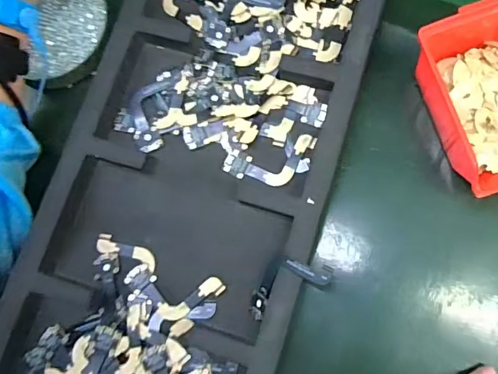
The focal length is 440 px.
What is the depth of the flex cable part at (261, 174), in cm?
37.2
